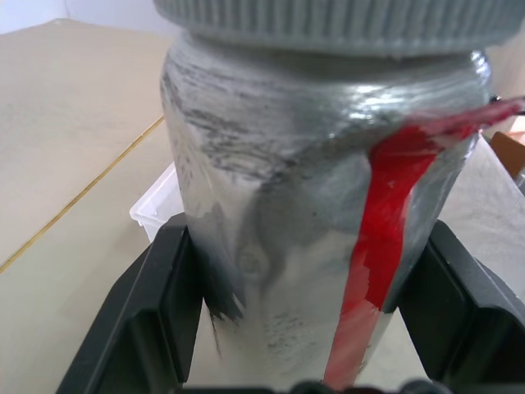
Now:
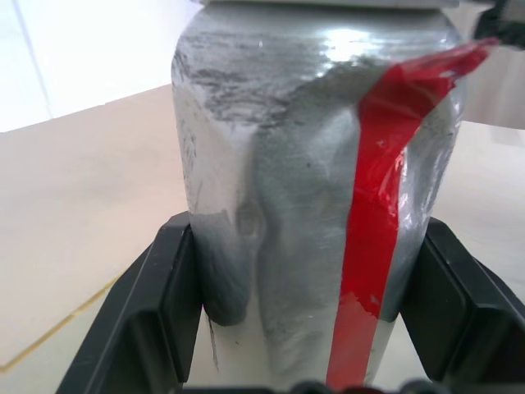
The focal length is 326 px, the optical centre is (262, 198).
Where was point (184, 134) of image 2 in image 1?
moved
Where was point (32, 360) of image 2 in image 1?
out of view
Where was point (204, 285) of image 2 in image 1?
on the gripper
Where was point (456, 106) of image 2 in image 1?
moved
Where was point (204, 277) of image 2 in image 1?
on the gripper
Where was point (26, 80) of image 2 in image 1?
out of view
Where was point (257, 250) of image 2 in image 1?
moved
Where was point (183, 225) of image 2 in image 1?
on the gripper
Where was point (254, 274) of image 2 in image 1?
moved
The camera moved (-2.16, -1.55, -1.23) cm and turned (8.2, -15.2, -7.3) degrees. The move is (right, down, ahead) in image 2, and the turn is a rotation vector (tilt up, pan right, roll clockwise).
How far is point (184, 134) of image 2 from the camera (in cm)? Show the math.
In image 1: it moved, so can't triangulate
Estimated depth ≈ 6.5 cm
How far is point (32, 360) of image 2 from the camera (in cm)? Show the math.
In image 1: out of view, so can't triangulate
Estimated depth ≈ 18.8 cm
